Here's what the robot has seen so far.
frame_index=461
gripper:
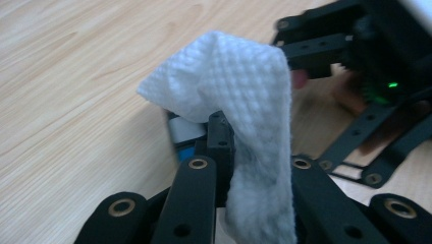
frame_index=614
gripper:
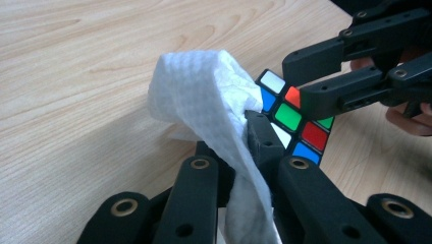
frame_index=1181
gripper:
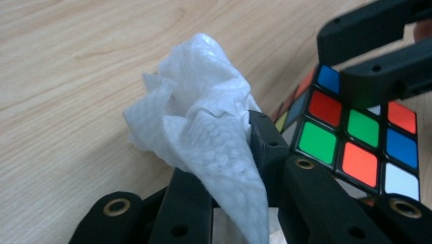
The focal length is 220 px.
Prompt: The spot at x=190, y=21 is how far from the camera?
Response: Around 18.6cm.

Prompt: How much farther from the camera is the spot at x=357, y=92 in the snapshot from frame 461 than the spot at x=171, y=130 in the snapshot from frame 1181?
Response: 9.0cm.

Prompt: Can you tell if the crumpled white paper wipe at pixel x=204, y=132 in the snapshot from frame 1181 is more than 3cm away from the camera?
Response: Yes.

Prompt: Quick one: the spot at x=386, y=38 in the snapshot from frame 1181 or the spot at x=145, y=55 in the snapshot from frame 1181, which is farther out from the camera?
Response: The spot at x=145, y=55 in the snapshot from frame 1181.

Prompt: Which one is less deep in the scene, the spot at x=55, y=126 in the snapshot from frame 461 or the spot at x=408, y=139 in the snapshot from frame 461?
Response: The spot at x=408, y=139 in the snapshot from frame 461.

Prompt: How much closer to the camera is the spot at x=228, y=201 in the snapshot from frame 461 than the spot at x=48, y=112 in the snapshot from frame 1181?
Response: 4.7cm.

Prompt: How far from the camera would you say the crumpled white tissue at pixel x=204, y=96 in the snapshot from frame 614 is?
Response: Around 7.8cm.

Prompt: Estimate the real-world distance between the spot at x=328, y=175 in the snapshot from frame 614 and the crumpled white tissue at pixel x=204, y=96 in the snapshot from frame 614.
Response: Around 15.6cm.

